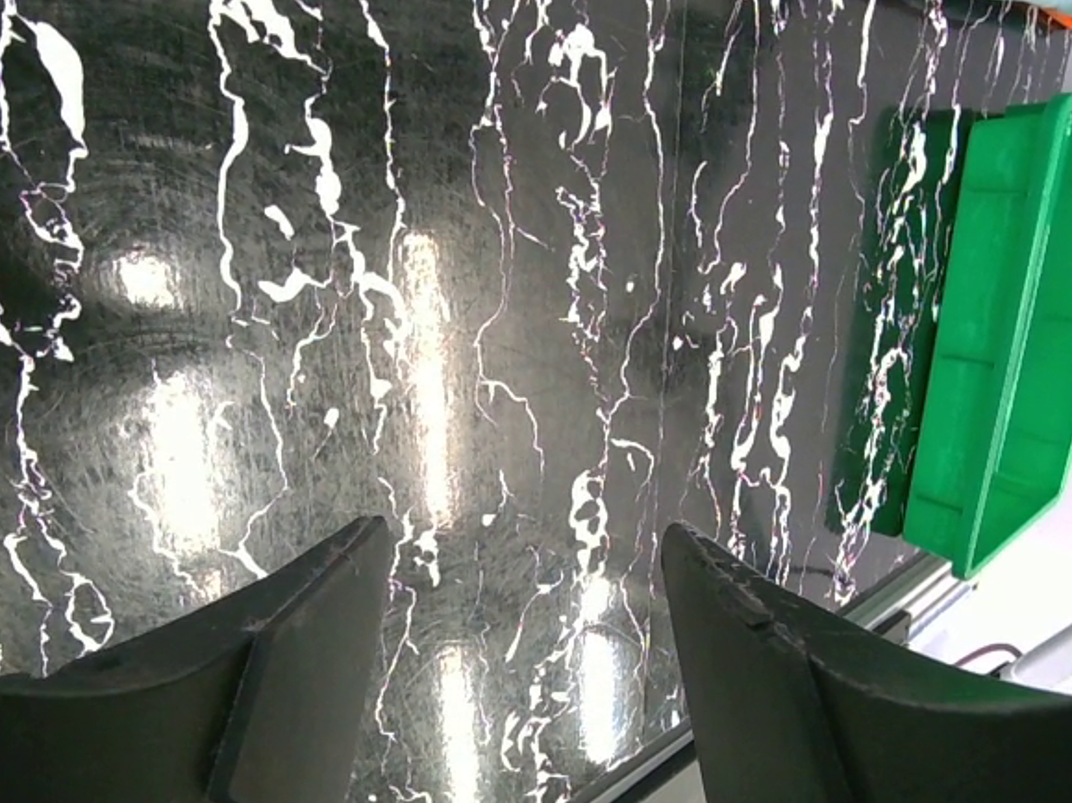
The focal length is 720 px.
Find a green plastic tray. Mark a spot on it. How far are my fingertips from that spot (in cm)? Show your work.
Where the fingertips would meet: at (525, 537), depth ≈ 14.9 cm
Green plastic tray: at (1039, 222), depth ≈ 49.3 cm
Forward = object depth - fingertip depth = 49.3 - 14.9 = 34.4 cm
Right of the fingertips ≈ 35.1 cm
Down from the fingertips ≈ -17.2 cm
Total distance = √(forward² + right² + down²) = √(34.4² + 35.1² + (-17.2)²) = 52.1 cm
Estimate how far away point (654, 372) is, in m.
0.36
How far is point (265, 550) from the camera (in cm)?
25.3
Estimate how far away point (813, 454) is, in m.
0.50
